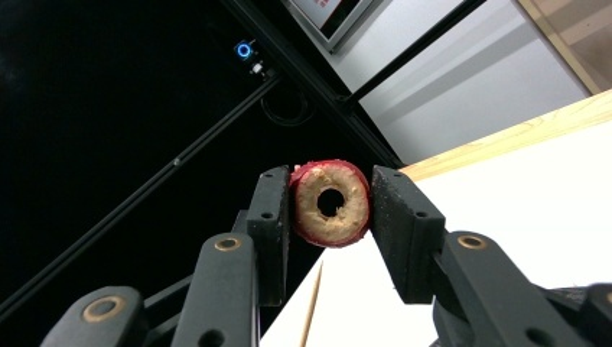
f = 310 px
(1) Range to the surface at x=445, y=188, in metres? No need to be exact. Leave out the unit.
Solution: 0.41
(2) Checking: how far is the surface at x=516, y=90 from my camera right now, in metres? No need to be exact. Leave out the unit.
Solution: 1.26
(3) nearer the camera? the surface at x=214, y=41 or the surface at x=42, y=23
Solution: surface at x=42, y=23
